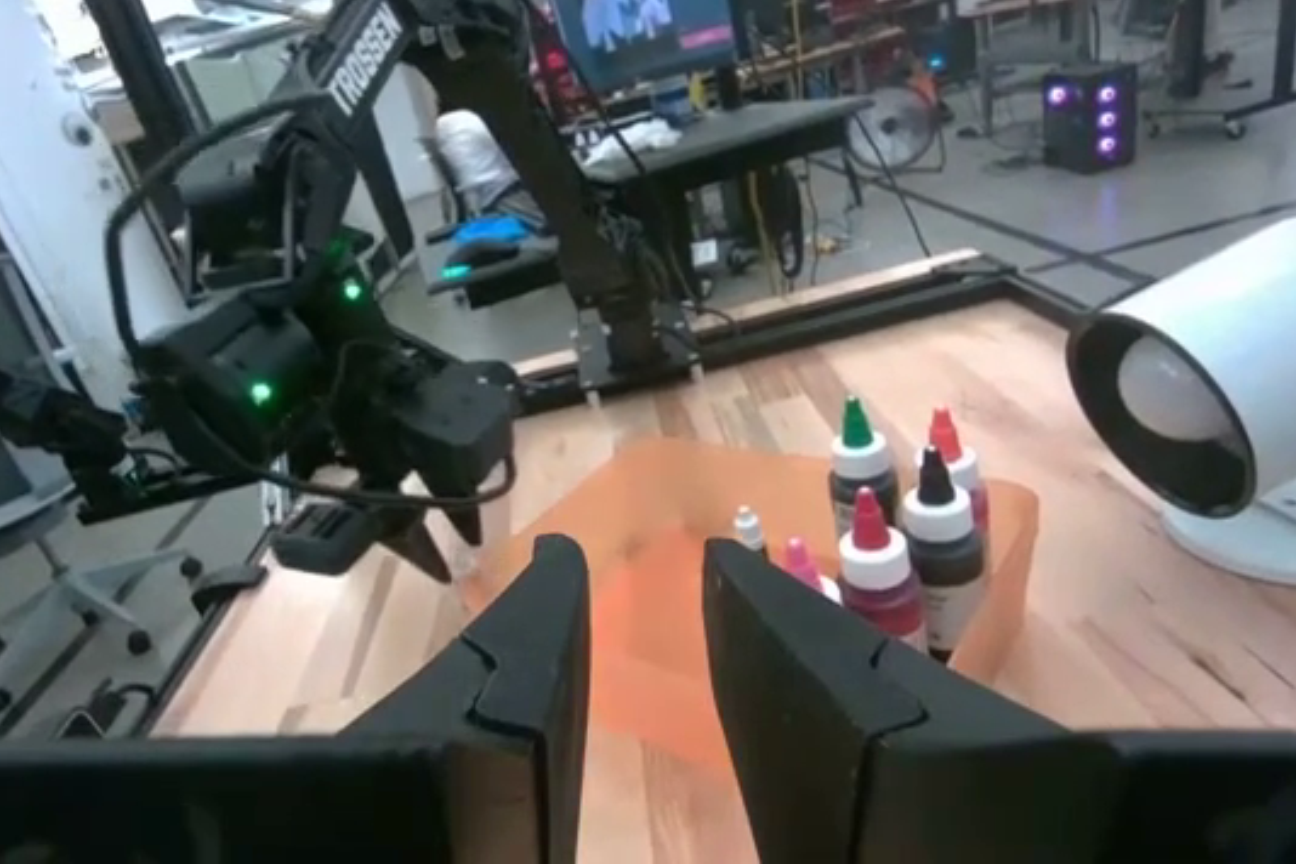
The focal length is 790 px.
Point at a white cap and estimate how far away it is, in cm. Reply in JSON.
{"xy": [877, 569], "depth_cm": 31.3}
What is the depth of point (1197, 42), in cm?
400.4
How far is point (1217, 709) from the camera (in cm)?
32.4
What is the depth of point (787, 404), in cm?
68.3
